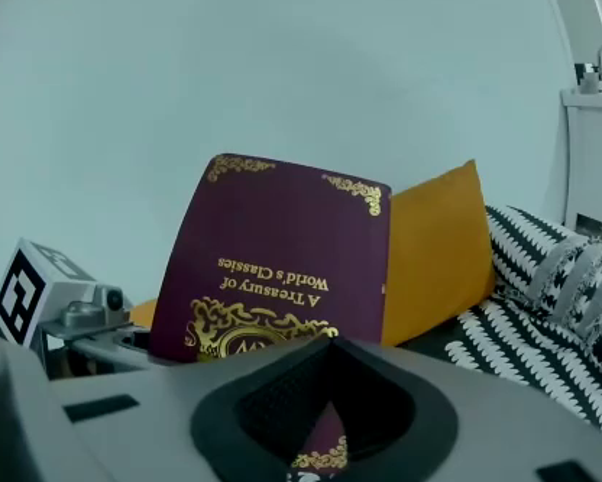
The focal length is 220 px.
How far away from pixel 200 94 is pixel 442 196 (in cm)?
65.6

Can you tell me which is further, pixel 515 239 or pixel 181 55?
pixel 181 55

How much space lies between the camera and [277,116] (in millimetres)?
523

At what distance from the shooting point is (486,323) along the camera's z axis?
1.276ft

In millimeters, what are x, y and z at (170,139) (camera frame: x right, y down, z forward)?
(-367, -270, 536)

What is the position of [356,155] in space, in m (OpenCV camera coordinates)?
(0.149, -0.236, 0.560)

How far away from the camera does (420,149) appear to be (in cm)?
55.1

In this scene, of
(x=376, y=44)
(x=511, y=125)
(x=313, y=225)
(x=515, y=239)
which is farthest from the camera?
(x=511, y=125)

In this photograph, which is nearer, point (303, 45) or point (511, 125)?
point (303, 45)

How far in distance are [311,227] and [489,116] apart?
0.819 meters

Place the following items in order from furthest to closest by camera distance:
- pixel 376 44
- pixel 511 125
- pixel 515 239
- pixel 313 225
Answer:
pixel 511 125
pixel 376 44
pixel 515 239
pixel 313 225

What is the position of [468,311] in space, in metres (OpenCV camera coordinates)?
(0.424, 0.191, 0.451)

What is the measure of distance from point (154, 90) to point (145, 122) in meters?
0.090

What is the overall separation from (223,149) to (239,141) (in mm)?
49

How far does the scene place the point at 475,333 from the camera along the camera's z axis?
0.393m

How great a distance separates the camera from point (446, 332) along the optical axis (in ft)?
1.456

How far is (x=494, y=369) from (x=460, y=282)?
0.687 ft

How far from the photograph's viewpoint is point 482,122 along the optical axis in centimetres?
50.9

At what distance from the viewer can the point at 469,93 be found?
474mm

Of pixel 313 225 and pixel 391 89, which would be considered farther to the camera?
pixel 391 89

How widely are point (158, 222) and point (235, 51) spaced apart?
527 millimetres

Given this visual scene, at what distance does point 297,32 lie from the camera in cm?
43.0

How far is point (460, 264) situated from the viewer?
41.8cm
